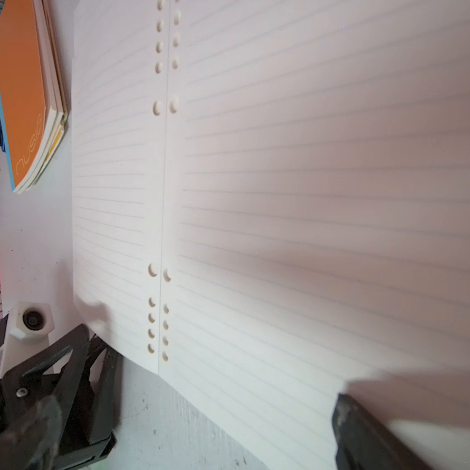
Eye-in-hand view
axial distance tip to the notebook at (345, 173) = 3 centimeters
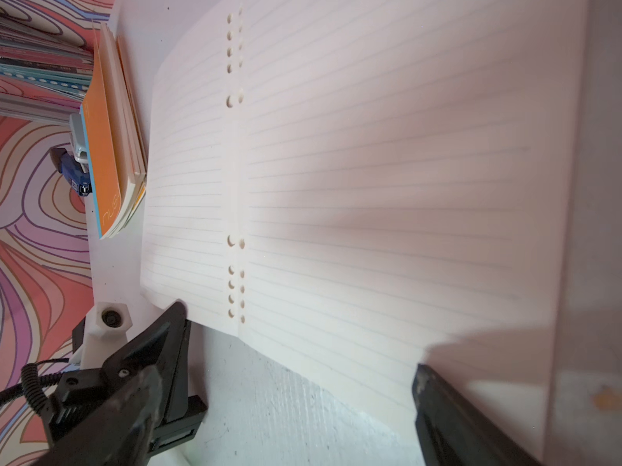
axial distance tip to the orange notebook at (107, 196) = 26 centimeters
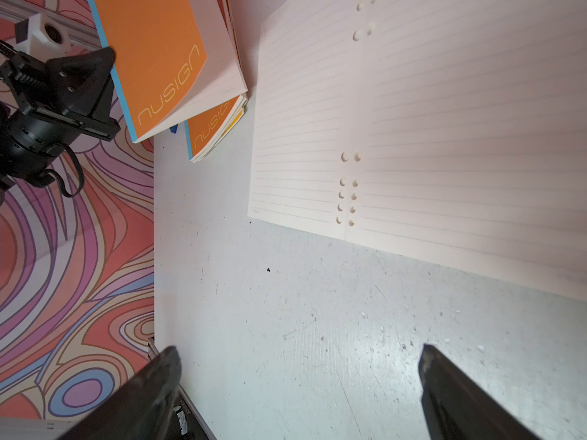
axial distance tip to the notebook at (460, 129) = 9 centimeters
